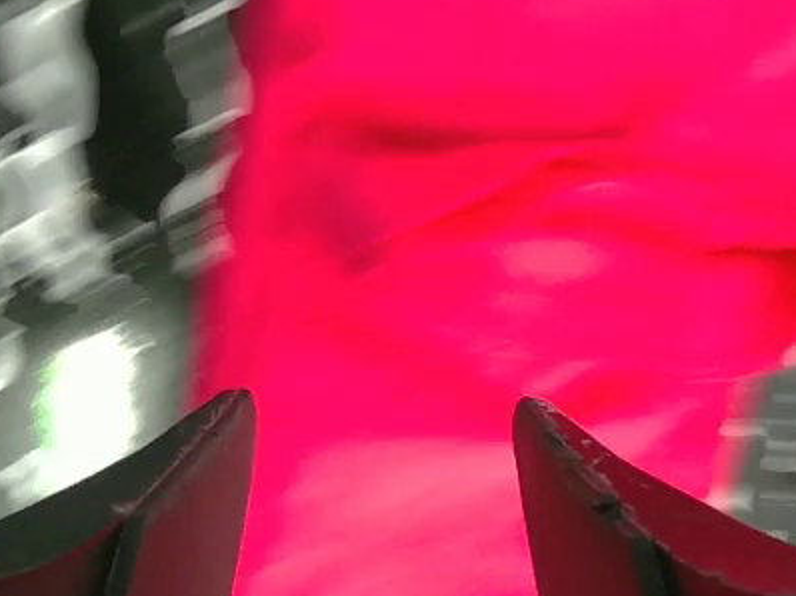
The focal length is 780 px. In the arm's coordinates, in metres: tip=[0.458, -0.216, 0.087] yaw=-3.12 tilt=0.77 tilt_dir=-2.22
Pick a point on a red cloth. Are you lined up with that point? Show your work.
Red cloth: pixel (555, 57)
Going straight down, the gripper lands at: (257, 326)
Gap right in the image ≈ 0.089 m
Gap up in the image ≈ 0.069 m
Image right, in the arm's axes = (cos(yaw), sin(yaw)) = (cos(-3.12), sin(-3.12)) = (-1.000, -0.022)
Image up, in the arm's axes = (-sin(yaw), cos(yaw)) = (0.022, -1.000)
Move = gap right × image right + gap up × image up = 0.089 × (-1.000, -0.022) + 0.069 × (0.022, -1.000) = (-0.087, -0.071) m
Goal = tip + move = (0.458, -0.216) + (-0.087, -0.071) = (0.371, -0.287) m
Length of the move = √((-0.087)² + (-0.071)²) = 0.112 m
Lined up (within 0.02 m)? 0.112 ≥ 0.02, so no
